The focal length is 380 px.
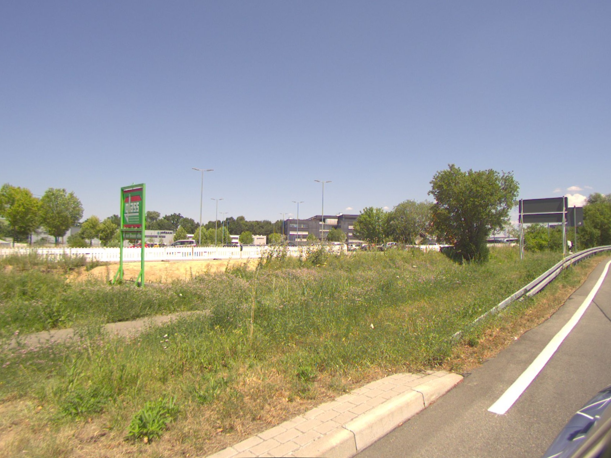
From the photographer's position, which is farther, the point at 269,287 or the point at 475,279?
the point at 269,287

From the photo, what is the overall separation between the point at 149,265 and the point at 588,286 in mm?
23710

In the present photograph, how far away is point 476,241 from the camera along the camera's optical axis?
105ft

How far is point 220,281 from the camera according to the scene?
1310cm

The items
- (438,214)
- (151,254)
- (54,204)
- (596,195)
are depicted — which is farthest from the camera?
(596,195)

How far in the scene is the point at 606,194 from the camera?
7250 centimetres

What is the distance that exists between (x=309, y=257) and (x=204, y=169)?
31407 millimetres

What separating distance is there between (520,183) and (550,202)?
11.4m

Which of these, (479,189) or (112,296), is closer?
(112,296)

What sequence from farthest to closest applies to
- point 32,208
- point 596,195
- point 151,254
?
point 596,195
point 32,208
point 151,254

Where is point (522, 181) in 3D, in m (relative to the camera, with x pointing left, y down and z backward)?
(-17.36, -3.69, -31.42)

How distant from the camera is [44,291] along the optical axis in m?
9.19

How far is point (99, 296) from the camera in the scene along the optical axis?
32.5 feet

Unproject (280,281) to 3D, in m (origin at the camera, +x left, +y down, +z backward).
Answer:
(1.02, 1.98, -14.88)

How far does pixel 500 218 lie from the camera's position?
3311 cm

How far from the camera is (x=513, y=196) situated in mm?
30240

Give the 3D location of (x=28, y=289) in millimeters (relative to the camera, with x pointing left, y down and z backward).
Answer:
(6694, 1416, -8829)

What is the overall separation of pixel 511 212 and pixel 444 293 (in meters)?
29.1

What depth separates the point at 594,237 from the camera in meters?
66.9

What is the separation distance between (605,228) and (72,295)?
269 feet

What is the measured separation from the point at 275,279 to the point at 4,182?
56.9 meters

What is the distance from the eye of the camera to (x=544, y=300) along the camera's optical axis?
8.61m
